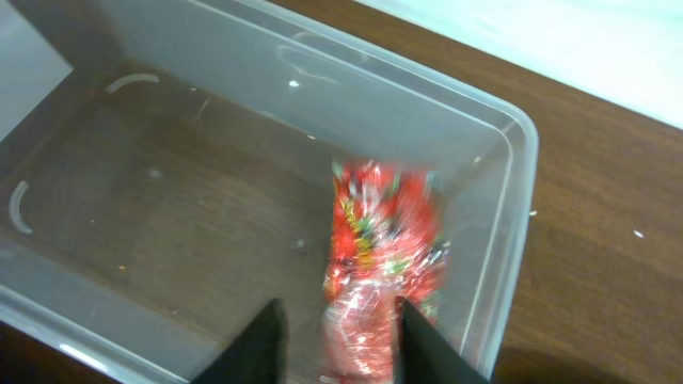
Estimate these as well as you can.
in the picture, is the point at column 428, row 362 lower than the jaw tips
Yes.

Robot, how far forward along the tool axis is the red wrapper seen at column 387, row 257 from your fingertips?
Around 0.114 m to go.

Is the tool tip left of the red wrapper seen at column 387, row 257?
Yes

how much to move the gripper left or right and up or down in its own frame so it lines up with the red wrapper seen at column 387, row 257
Go 0.030 m to the right and 0.065 m down.

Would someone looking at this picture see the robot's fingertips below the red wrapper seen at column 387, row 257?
Yes.

